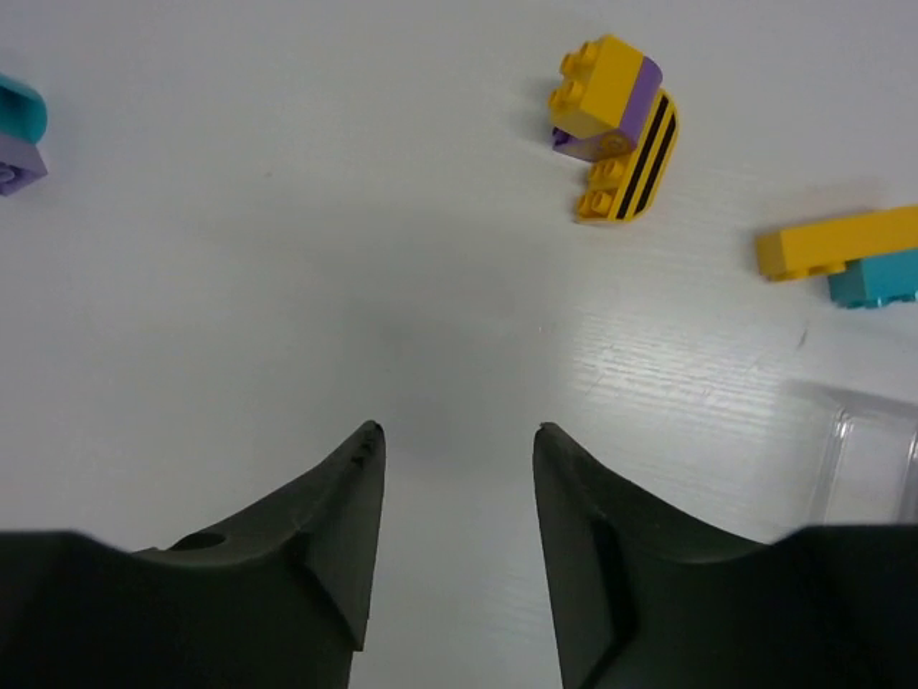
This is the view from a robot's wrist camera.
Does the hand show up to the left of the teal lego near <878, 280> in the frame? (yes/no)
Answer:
yes
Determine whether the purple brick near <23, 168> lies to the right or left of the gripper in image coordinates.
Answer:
left
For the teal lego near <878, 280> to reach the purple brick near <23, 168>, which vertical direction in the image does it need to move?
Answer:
up
